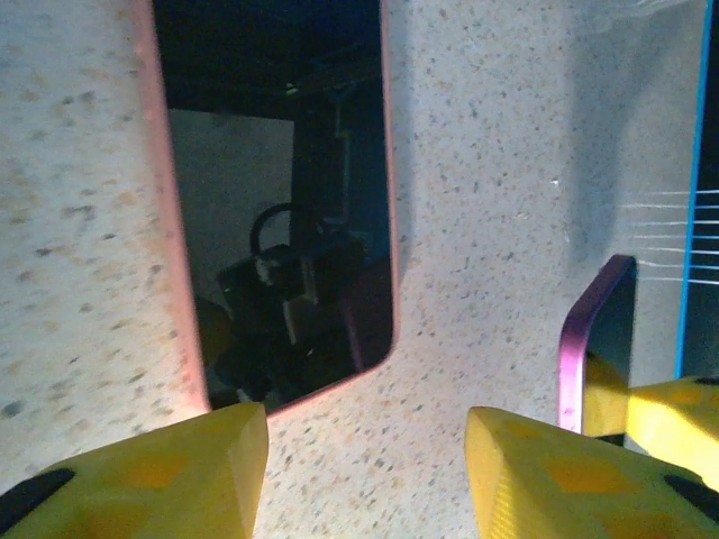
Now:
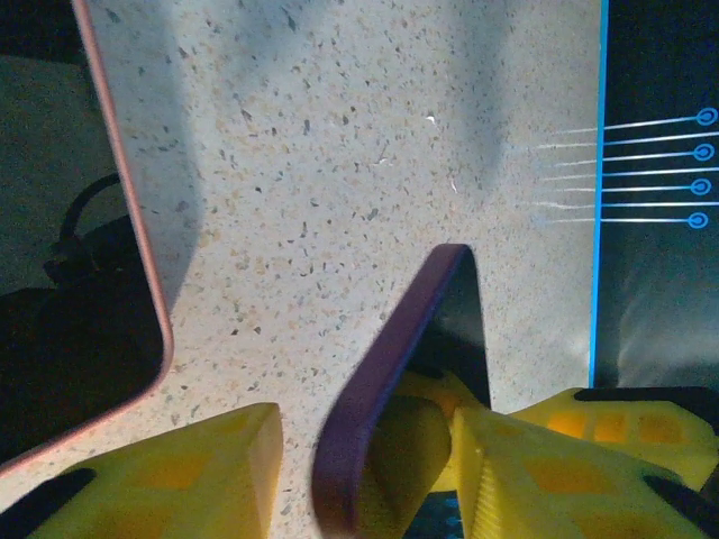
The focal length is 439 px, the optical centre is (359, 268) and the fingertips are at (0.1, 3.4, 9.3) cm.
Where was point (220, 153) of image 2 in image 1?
[427, 203]
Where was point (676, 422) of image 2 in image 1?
out of view
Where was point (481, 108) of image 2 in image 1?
[592, 174]
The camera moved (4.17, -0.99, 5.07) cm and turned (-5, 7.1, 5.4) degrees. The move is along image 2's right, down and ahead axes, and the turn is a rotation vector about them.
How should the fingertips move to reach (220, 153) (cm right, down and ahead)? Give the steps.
Same point in image 1: (427, 203)
Lens distortion: small
Without the rotation = (427, 203) rotated by (5, -7.1, -5.4) degrees = (365, 161)
Parallax in x = 365 - 220 = 145 px
Pixels from centre = 365 - 359 = 6 px
Depth = (focal length * move right - pixels from centre * move ahead) / parallax = (439 * 4.17 - 6 * 5.07) / 145 = (1830.63 - 30.42) / 145 = 1800.21 / 145 = 12.4 cm
Right of the camera = (x - centre x) * depth / focal length = (220 - 359) * 12.4 / 439 = -3.9 cm
Down from the camera = (y - centre y) * depth / focal length = (153 - 268) * 12.4 / 439 = -3.2 cm
Offset = (right, down, depth) - fingertips = (-3.9, -3.2, 12.4) - (0.1, 3.4, 9.3) = (-4.0, -6.6, 3.1) cm
Between the fingers? no
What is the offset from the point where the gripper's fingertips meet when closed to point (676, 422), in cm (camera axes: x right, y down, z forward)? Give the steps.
Same point in image 1: out of view, so can't triangulate
Depth by eye: about 11.7 cm
Right of the camera: about 8.6 cm
Down from the camera: about 4.2 cm
Offset = (right, down, depth) - fingertips = (8.6, 4.2, 11.7) - (0.1, 3.4, 9.3) = (8.5, 0.8, 2.4) cm
Between the fingers? no
